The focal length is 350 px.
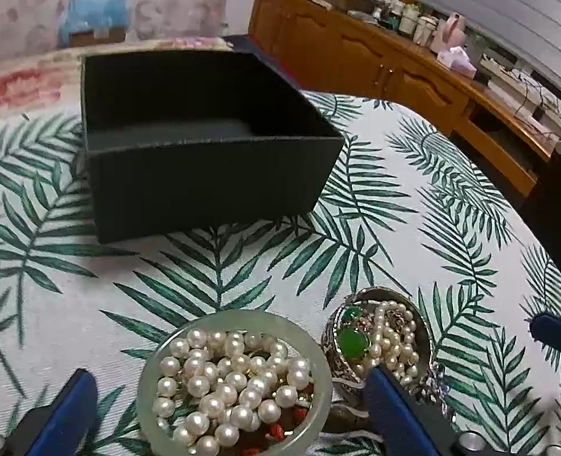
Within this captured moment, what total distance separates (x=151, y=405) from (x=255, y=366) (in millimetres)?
40

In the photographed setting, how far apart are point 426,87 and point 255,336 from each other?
4.547 feet

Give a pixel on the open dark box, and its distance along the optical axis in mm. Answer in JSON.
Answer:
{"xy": [210, 143], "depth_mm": 142}

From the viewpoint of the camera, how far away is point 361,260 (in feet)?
0.67

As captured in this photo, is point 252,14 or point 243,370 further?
point 252,14

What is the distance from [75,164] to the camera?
0.19m

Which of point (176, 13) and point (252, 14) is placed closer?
point (176, 13)

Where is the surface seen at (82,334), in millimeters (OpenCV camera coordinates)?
(-83, 43, 124)

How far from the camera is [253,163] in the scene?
0.16 meters

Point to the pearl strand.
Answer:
(233,386)

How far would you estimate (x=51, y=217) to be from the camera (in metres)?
0.16

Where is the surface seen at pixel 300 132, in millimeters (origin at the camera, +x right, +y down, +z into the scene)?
(13, -59, 210)

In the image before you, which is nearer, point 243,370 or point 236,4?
point 243,370

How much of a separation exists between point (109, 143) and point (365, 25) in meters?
1.54

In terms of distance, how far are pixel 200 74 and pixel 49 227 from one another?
0.501ft

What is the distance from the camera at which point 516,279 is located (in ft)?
0.82

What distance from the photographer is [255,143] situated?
154 mm

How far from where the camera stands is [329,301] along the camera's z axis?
6.90 inches

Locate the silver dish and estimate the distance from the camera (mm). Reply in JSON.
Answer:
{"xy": [379, 335], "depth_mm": 146}

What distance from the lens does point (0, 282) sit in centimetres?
12.5
